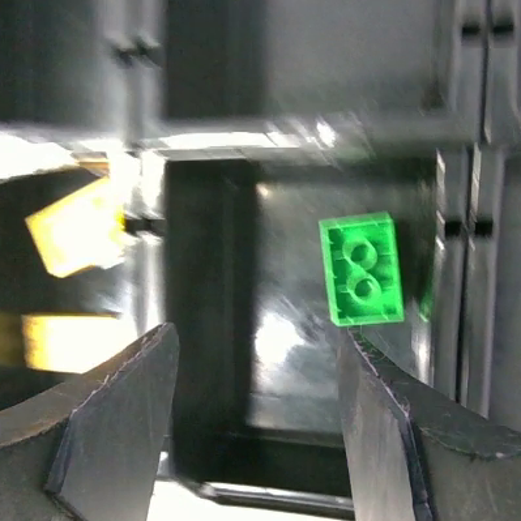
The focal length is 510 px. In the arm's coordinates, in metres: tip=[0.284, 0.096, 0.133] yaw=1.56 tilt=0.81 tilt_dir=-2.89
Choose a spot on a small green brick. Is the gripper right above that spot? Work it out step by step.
Small green brick: pixel (364, 270)
Going straight down, the gripper lands at: (324, 290)
Error right in the picture ≈ 0.022 m
Error up in the picture ≈ 0.012 m
Picture right, in the arm's axes = (cos(yaw), sin(yaw)) = (cos(1.56), sin(1.56)) = (0.011, 1.000)
Picture up, in the arm's axes = (-sin(yaw), cos(yaw)) = (-1.000, 0.011)
Move = error right × picture right + error up × picture up = 0.022 × (0.011, 1.000) + 0.012 × (-1.000, 0.011) = (-0.012, 0.022) m
Target = tip + move = (0.284, 0.096) + (-0.012, 0.022) = (0.272, 0.118) m
Length of the move = √((-0.012)² + 0.022²) = 0.025 m
Lined up (within 0.02 m)? 0.025 ≥ 0.02, so no
